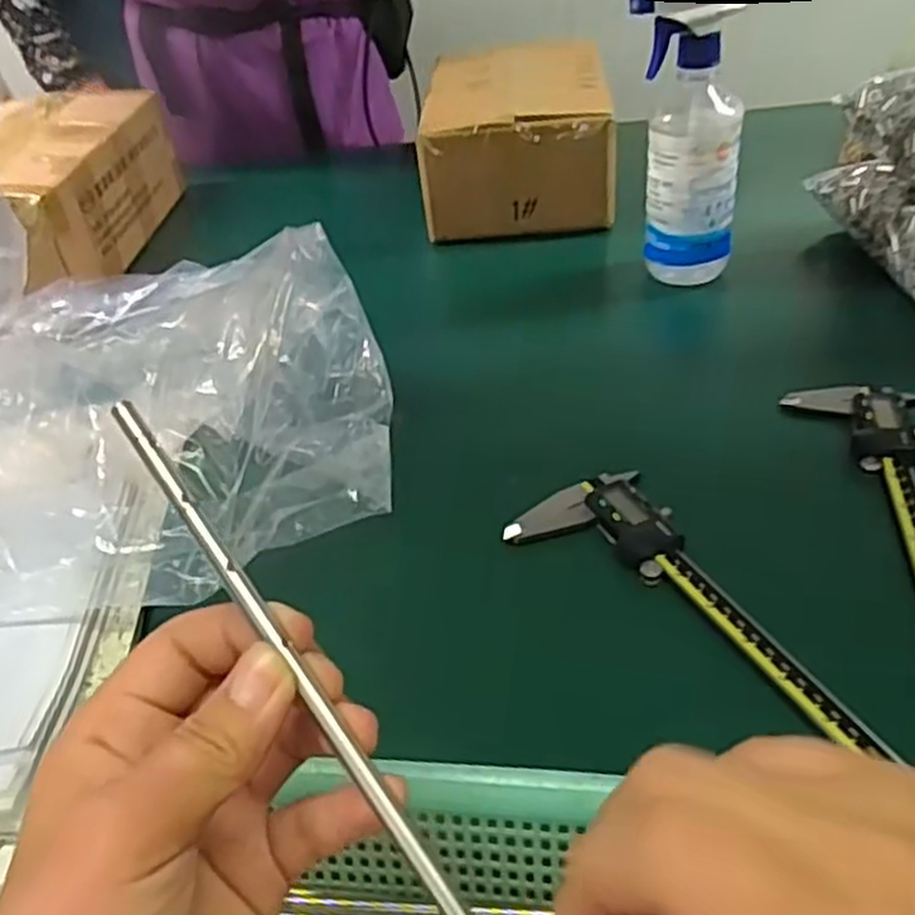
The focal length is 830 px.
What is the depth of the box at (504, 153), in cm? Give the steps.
Endpoints: (519, 44), (518, 236)
True size ≈ 19.6 cm
Size in the image = √((519 - 518)² + (236 - 44)²) = 192 px
Distance from the camera = focal length × true size / size in the image = 830 × 19.6 / 192 = 84.7 cm
